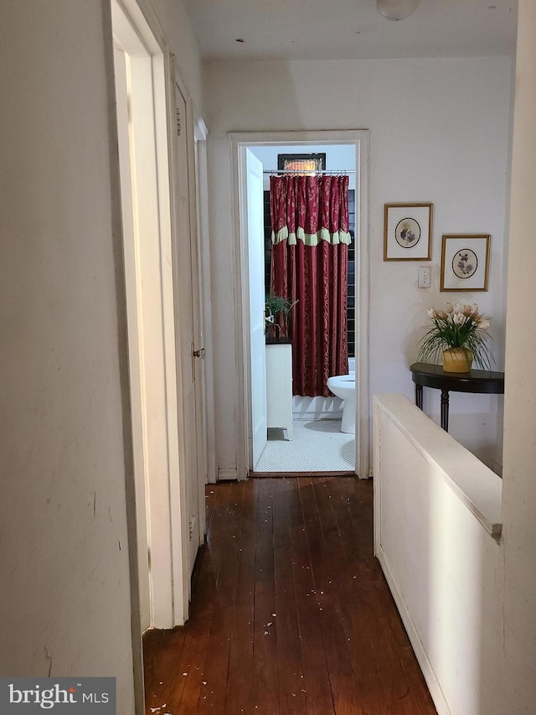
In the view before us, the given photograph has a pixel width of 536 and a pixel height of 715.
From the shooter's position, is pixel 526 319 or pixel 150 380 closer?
pixel 526 319

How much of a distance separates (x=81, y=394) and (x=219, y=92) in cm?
297

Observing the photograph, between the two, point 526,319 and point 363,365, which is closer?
point 526,319

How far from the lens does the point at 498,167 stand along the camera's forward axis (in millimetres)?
3551

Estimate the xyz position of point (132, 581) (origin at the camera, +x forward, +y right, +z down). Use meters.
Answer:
(1.42, -0.33, 0.55)

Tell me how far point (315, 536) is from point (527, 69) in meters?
2.42

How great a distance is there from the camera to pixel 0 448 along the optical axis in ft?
2.43

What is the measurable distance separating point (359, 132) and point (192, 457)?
2201mm

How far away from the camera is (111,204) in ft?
4.21

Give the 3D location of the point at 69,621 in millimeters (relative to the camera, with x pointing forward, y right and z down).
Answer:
(997, -339, 452)

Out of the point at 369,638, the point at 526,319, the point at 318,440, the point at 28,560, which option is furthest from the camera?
the point at 318,440

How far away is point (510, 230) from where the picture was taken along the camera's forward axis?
1.15 metres

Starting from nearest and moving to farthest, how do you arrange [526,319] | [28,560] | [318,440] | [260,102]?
[28,560]
[526,319]
[260,102]
[318,440]

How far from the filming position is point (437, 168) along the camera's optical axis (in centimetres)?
356

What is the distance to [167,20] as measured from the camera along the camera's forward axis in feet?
7.01

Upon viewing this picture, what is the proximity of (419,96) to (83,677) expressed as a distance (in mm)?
3479

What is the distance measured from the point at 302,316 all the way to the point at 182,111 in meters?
2.85

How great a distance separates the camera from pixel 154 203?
209 cm

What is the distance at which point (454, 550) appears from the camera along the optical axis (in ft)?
5.06

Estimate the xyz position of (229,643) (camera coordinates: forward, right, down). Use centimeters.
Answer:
(214, -14, 105)

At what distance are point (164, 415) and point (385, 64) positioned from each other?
2583mm

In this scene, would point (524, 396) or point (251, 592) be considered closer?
point (524, 396)

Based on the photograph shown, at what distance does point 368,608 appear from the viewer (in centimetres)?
234
